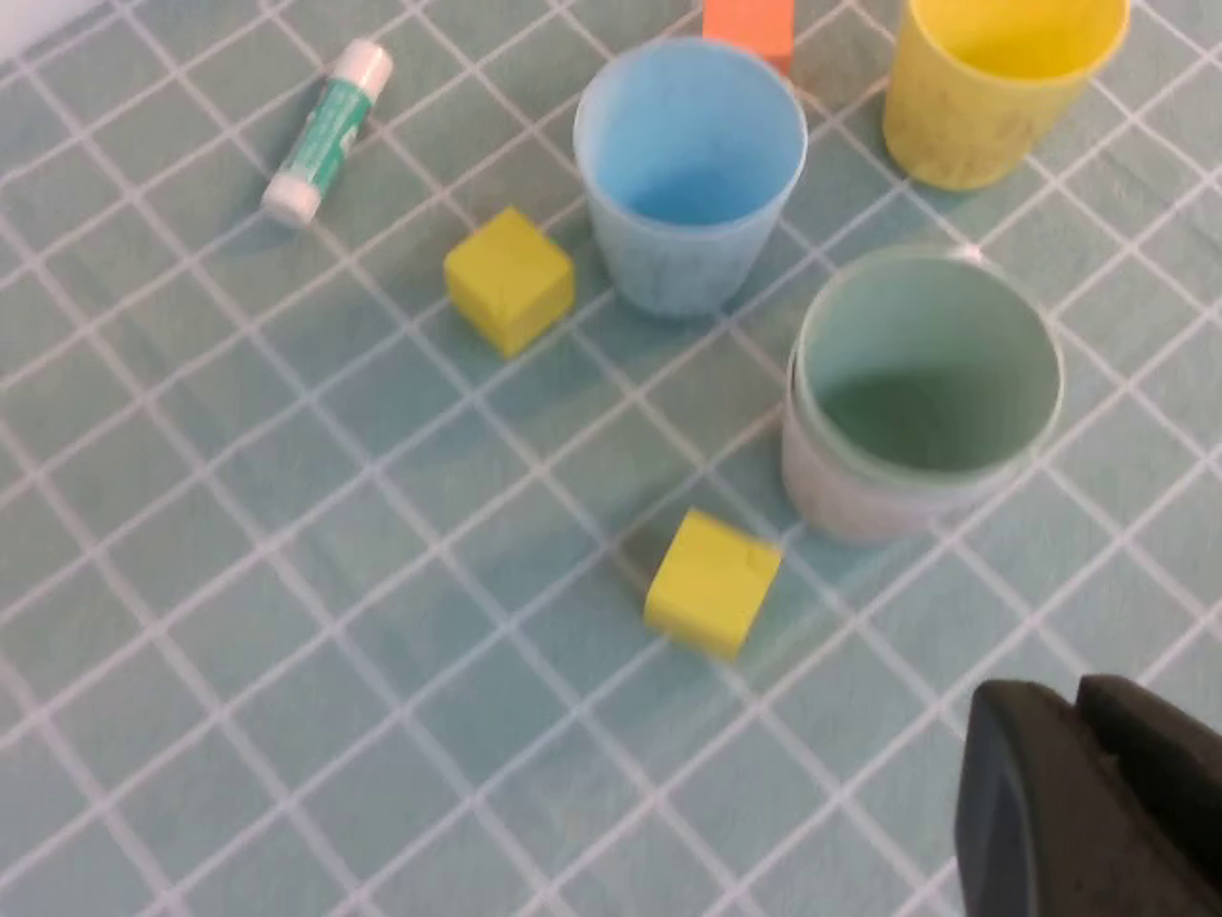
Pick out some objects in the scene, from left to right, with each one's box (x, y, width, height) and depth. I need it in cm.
green and white tube: [262, 38, 131, 189]; 45.5 cm
yellow cube: [443, 208, 132, 149]; 42.1 cm
blue cup: [575, 38, 233, 281]; 43.7 cm
yellow cube: [645, 510, 136, 149]; 38.2 cm
white cup: [783, 248, 281, 296]; 40.4 cm
yellow cup: [884, 0, 244, 191]; 40.2 cm

